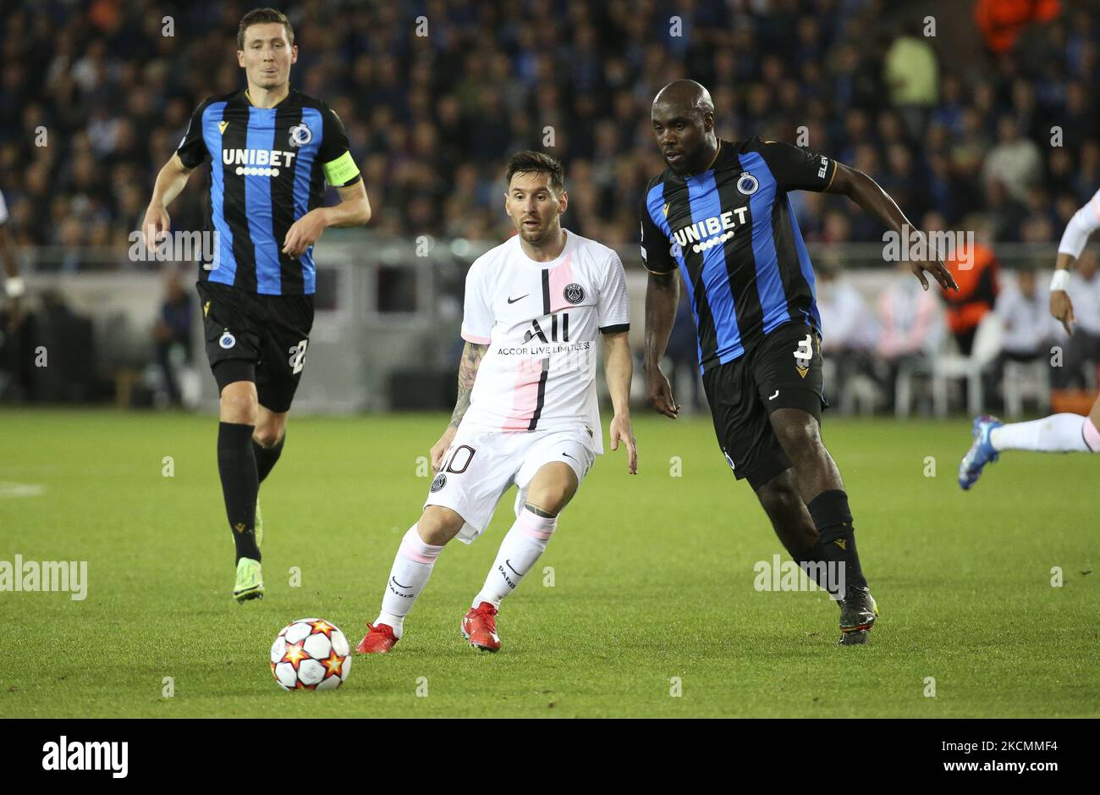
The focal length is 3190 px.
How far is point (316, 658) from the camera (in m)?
10.742
